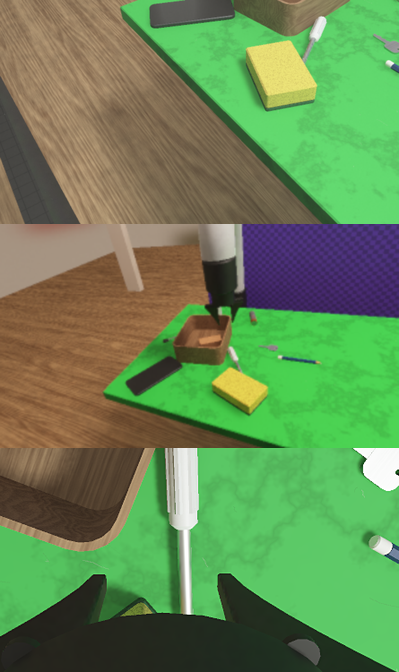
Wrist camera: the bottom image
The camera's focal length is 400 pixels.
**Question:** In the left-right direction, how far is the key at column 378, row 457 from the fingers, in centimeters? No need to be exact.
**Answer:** right: 12 cm

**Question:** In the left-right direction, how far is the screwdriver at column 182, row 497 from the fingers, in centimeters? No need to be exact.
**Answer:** right: 1 cm

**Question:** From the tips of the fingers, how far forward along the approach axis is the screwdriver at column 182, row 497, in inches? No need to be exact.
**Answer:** about 4 in

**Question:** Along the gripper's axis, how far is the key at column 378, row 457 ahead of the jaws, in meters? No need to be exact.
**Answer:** about 0.12 m

